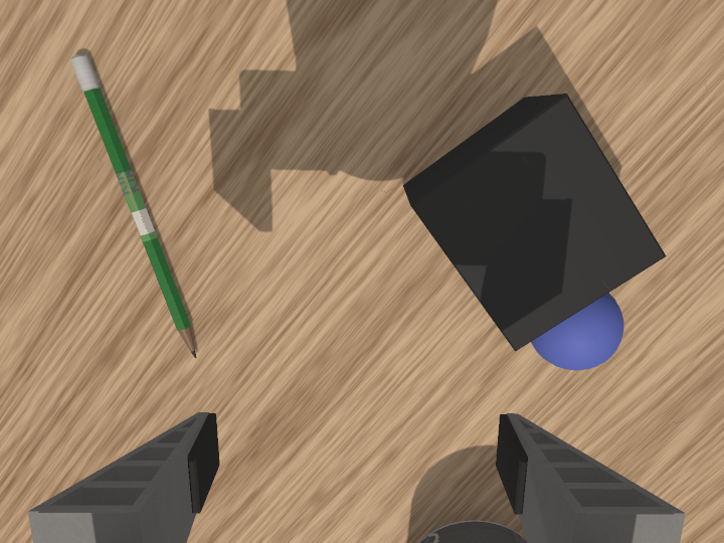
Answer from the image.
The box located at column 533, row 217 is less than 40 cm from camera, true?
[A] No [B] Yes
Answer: [B]
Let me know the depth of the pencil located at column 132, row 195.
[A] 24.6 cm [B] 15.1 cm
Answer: [A]
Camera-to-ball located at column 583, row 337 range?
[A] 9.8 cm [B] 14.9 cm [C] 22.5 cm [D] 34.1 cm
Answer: [C]
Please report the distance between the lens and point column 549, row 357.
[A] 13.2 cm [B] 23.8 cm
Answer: [B]
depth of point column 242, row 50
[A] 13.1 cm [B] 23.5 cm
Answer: [B]
